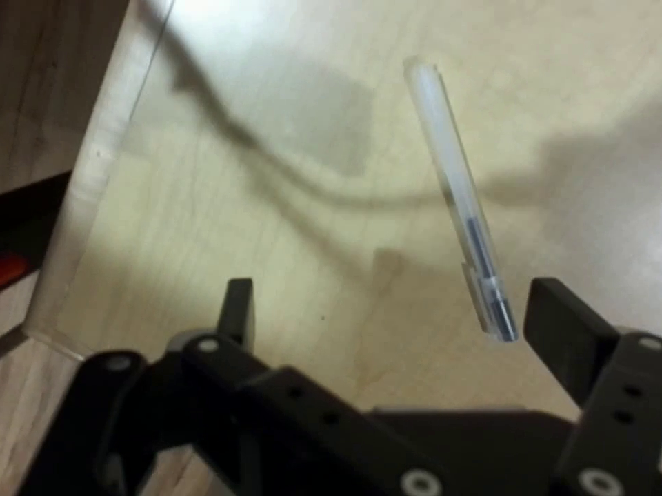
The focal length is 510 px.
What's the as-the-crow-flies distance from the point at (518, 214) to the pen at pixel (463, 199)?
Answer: 2.8 cm
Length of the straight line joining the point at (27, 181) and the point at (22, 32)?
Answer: 33.7 cm
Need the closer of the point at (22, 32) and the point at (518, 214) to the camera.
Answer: The point at (518, 214)
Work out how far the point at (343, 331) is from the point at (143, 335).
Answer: 12.0 cm
